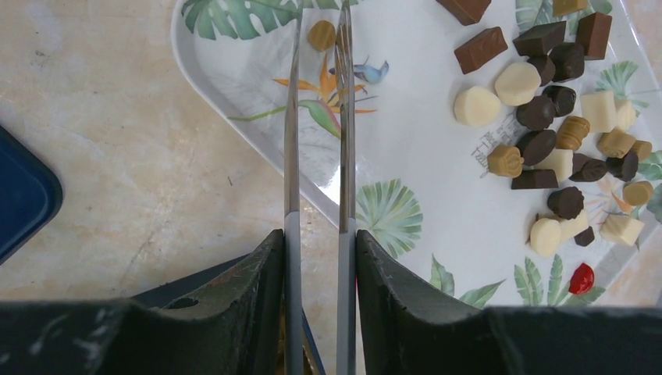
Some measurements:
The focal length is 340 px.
[request] Give the 3D distance separating the white leaf-print tray near (442,211) and the round tan chocolate near (322,31). In millimeters, please. No need to be exact.
[reply] 170
[request] will need to grip the round tan chocolate near (322,31), how wide is it
In millimeters, please. No need to be exact.
[reply] 21
[request] The white leaf-print tray near (442,211) — depth in millimeters? No need to be exact.
[reply] 286
